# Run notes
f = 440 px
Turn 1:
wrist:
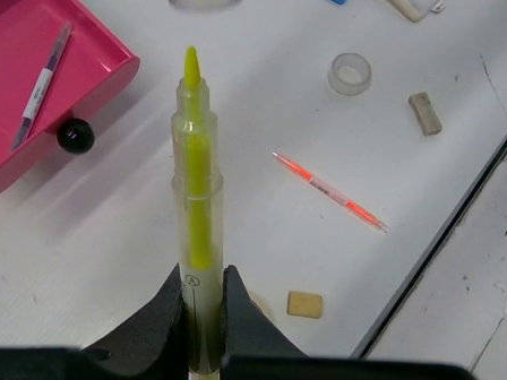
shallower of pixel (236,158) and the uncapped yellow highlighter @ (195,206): uncapped yellow highlighter @ (195,206)
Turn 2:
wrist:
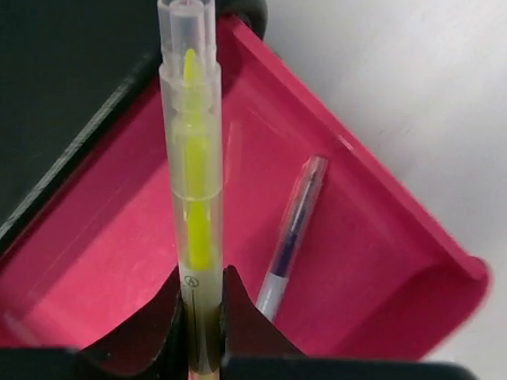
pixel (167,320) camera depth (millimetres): 92
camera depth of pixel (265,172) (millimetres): 188
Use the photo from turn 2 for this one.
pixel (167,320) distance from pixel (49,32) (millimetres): 110
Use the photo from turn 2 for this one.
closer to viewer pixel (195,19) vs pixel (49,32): pixel (195,19)
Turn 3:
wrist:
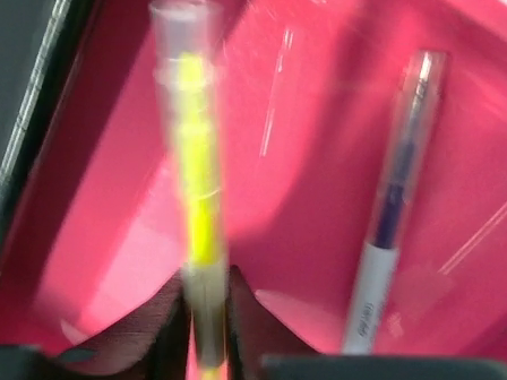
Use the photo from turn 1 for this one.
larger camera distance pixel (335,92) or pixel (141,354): pixel (335,92)
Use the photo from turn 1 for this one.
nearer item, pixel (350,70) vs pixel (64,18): pixel (64,18)
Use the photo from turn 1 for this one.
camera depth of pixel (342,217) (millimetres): 495
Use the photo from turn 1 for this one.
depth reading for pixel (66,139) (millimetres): 355
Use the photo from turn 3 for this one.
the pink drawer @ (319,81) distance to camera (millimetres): 126
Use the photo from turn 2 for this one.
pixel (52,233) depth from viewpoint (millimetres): 191
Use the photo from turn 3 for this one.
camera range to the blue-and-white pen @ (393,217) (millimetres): 129
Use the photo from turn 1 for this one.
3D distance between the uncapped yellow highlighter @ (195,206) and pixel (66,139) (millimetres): 301
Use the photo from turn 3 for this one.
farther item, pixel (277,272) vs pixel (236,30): pixel (277,272)
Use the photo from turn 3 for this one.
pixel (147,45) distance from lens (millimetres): 128
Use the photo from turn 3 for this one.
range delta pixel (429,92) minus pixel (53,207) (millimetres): -29
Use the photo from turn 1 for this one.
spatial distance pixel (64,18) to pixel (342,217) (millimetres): 341
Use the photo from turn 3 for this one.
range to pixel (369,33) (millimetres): 121
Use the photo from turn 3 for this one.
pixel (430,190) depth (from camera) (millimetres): 128
